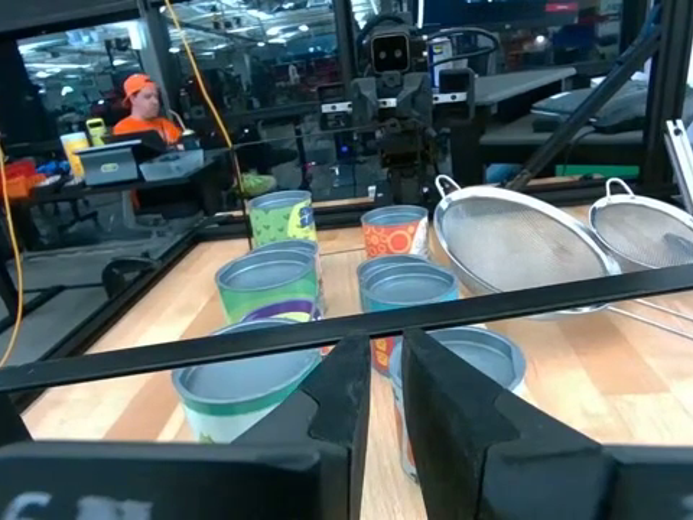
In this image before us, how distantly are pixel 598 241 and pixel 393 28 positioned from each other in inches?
12.88

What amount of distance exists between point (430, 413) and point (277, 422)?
0.096 feet

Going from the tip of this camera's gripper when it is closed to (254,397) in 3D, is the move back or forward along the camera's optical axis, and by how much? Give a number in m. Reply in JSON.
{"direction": "forward", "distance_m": 0.059}

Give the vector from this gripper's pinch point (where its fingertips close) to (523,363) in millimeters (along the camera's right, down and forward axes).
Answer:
(75, 28, 110)

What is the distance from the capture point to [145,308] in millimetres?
565

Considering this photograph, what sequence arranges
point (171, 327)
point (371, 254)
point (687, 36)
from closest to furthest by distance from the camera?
point (371, 254) → point (171, 327) → point (687, 36)

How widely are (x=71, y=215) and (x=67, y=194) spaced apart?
6.174 ft

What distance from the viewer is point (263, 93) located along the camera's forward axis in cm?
313.8

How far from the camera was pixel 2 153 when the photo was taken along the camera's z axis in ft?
6.540

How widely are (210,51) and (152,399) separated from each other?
313.8 cm

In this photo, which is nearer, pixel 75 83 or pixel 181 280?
pixel 181 280

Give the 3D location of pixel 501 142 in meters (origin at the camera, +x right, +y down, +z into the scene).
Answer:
(0.311, -0.236, 0.944)

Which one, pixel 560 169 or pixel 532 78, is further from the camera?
pixel 532 78

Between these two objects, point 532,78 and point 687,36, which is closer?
point 687,36

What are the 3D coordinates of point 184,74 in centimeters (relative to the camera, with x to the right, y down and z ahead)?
(-109.3, -124.5, 312.1)

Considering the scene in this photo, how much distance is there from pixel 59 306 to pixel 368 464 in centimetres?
283.7

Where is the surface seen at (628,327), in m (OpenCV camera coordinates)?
(0.251, 0.060, 0.417)

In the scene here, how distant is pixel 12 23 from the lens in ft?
9.278

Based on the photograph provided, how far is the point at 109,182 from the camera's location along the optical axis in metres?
1.897

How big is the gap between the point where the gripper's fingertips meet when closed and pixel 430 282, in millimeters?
216

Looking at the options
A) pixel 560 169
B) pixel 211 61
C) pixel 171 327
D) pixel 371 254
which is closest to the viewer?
pixel 371 254

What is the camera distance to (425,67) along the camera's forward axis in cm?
55.8

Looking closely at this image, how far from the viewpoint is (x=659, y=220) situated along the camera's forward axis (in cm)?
51.9

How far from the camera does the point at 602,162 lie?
0.853m

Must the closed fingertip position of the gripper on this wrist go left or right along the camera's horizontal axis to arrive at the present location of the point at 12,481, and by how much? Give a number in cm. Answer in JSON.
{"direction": "left", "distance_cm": 3.5}

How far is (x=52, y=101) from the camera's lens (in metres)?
3.155

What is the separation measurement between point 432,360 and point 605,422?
29.4cm
